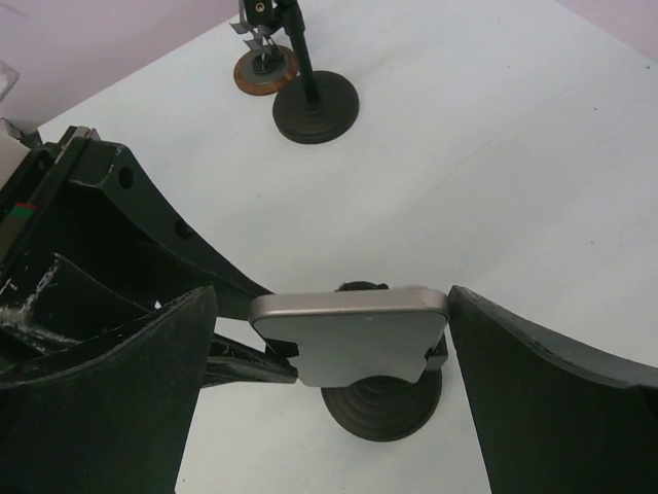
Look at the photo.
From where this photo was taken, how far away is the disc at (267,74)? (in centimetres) about 55.1 centimetres
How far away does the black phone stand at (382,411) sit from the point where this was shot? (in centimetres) about 34.9 centimetres
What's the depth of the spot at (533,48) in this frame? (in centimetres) about 51.3 centimetres
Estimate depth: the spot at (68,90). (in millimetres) about 625 millimetres
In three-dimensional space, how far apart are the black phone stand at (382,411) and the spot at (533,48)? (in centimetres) about 48.2 centimetres
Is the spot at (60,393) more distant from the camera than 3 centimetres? yes
